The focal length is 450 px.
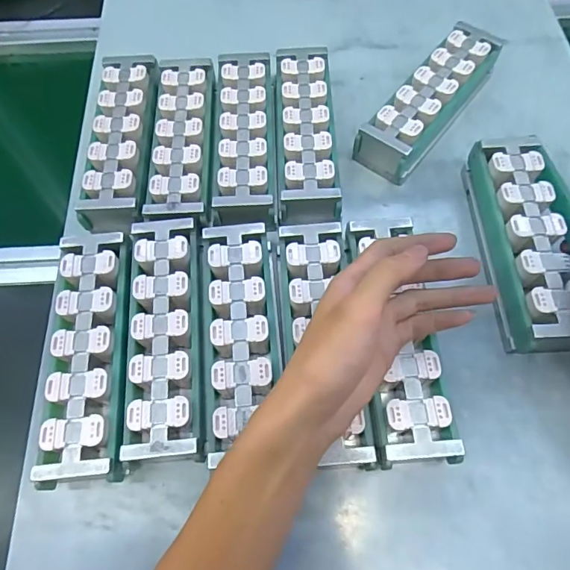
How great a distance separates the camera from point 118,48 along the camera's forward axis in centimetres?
53.7

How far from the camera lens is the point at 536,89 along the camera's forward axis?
1.634ft

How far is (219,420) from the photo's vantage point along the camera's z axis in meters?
0.31

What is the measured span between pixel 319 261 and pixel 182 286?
0.11 metres

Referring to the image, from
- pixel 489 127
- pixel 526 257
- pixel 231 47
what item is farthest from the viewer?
pixel 231 47

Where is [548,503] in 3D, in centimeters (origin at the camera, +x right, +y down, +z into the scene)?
(19.4, 16.0, 32.8)

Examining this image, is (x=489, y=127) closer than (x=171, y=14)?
Yes

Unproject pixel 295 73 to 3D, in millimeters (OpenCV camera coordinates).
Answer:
(10, -215, 453)

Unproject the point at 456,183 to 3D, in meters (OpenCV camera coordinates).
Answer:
(0.172, -0.101, 0.446)

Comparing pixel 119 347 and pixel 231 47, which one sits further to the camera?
pixel 231 47

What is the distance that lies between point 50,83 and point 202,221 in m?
0.56

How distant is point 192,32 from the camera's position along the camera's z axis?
1.854ft

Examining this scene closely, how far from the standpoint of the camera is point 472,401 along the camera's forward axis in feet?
1.18

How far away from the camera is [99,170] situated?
1.362ft

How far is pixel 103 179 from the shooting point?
1.320 feet

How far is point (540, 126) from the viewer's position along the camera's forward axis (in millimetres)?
477

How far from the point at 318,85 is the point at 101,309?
29.5 centimetres

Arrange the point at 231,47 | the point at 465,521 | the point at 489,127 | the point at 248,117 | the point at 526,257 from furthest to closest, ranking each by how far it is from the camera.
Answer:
the point at 231,47 → the point at 489,127 → the point at 248,117 → the point at 526,257 → the point at 465,521

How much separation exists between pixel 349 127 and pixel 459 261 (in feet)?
0.77

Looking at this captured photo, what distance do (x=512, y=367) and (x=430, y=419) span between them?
11.0cm

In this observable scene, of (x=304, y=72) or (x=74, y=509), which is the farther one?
(x=304, y=72)

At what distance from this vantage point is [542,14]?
0.55m

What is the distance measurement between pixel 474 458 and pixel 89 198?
1.287 feet
